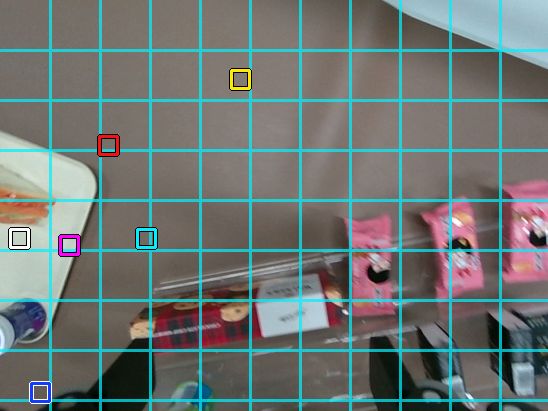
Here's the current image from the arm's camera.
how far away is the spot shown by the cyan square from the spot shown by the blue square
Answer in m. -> About 0.276 meters.
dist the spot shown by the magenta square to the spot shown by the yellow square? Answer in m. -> roughly 0.329 meters
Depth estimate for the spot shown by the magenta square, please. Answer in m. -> Around 0.534 meters.
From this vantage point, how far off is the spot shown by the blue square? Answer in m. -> That's 0.552 meters.
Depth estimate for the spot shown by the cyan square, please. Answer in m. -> It's about 0.532 meters away.
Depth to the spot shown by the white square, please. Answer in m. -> Depth: 0.537 meters.
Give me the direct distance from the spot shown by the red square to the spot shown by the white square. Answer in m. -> Somewhere around 0.182 meters.
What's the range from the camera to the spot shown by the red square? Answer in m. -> Its depth is about 0.527 meters.
